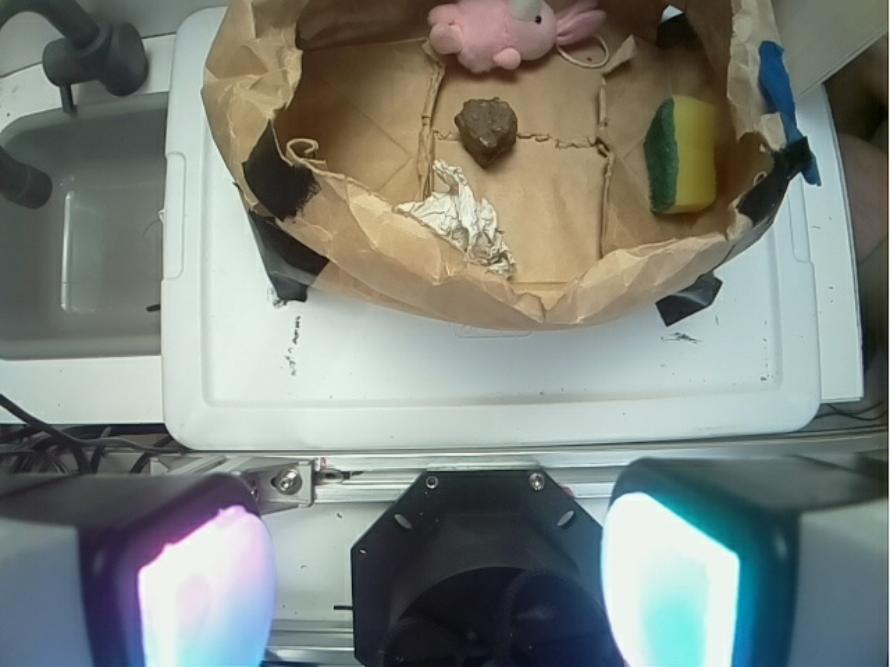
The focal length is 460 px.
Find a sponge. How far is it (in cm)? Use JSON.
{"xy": [682, 135], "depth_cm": 24.5}
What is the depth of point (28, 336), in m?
0.32
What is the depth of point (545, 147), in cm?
27.9
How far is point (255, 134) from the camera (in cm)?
16.4
